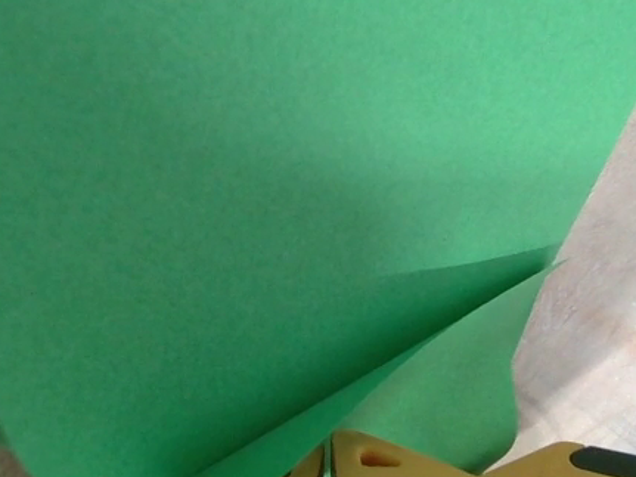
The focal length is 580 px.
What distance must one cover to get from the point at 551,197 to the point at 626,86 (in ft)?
0.07

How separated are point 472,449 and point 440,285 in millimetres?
48

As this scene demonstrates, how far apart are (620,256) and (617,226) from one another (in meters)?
0.02

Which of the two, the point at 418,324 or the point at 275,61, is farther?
the point at 418,324

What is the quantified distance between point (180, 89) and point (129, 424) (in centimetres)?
3.6

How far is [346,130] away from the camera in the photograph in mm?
62

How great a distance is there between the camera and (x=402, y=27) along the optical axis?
0.06 m

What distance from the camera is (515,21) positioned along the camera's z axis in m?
0.07

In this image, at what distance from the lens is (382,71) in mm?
62

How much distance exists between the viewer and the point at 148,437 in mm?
64

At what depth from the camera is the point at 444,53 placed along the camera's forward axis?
6.6cm

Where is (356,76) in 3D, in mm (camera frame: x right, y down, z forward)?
(4, -17, 60)

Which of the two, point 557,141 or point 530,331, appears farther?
point 530,331

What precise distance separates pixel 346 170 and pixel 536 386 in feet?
0.36

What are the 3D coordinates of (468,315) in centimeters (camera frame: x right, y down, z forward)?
(2.5, 1.3, 9.6)

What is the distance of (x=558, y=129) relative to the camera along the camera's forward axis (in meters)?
0.09

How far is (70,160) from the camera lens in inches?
1.78

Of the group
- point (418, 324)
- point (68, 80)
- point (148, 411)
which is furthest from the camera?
point (418, 324)

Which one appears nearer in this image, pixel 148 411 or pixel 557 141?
pixel 148 411

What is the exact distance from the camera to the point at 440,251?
8.4 cm

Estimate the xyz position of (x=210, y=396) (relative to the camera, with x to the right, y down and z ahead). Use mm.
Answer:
(-13, 19, 68)

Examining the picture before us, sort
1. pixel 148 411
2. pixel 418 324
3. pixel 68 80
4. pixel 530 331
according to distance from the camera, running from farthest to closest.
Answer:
pixel 530 331 > pixel 418 324 > pixel 148 411 > pixel 68 80
